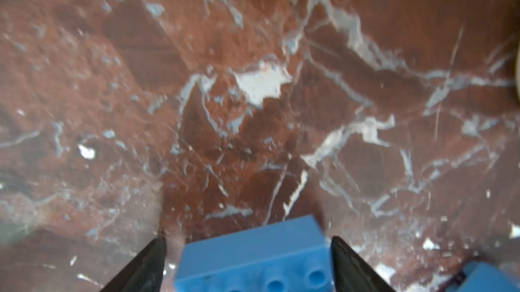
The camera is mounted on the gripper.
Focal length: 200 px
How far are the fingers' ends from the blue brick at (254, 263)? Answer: 1.6 centimetres
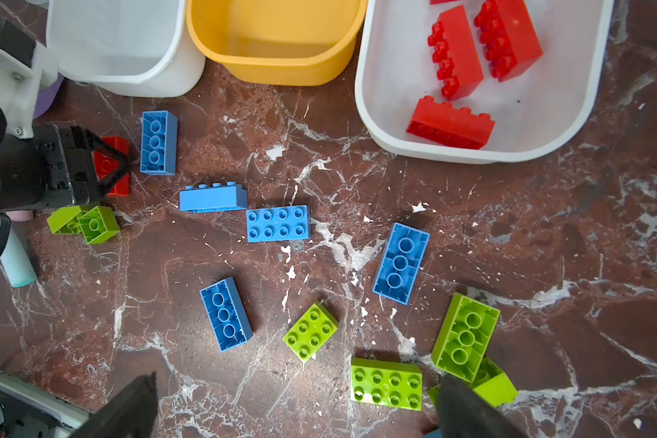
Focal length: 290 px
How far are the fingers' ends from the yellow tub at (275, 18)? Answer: 34.0 centimetres
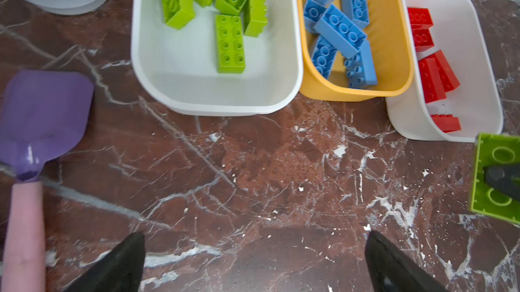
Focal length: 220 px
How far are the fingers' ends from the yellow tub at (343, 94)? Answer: 20.8 centimetres
